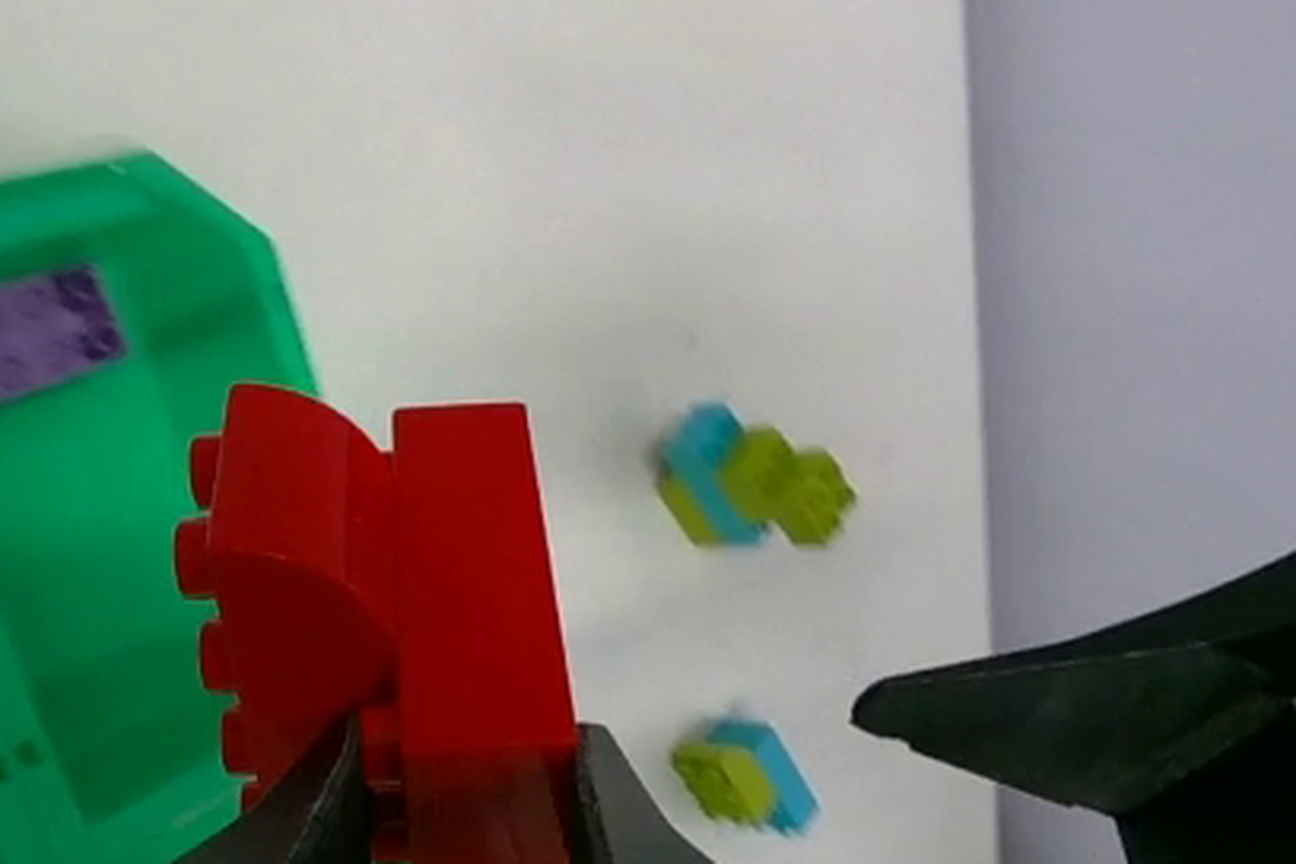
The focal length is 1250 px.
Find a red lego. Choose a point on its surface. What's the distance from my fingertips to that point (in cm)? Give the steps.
Where the fingertips would meet: pixel (473, 737), depth ≈ 14.9 cm
Red lego: pixel (382, 589), depth ≈ 14.4 cm
Forward = object depth - fingertip depth = 14.4 - 14.9 = -0.5 cm
Right of the fingertips ≈ -1.0 cm
Down from the fingertips ≈ -1.8 cm
Straight-line distance = √(forward² + right² + down²) = √((-0.5)² + (-1.0)² + (-1.8)²) = 2.1 cm
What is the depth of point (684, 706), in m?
0.605
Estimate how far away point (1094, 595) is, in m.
0.802
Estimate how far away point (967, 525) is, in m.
0.788
